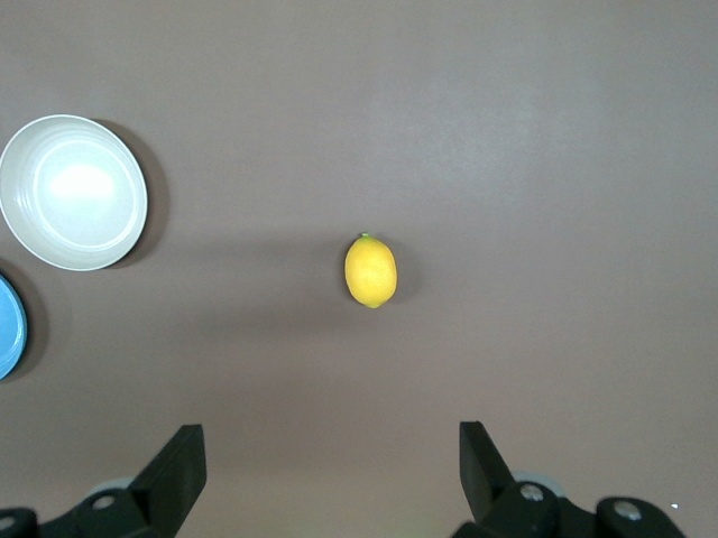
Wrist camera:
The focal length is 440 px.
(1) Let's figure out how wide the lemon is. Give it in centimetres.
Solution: 6.3
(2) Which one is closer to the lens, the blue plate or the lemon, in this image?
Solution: lemon
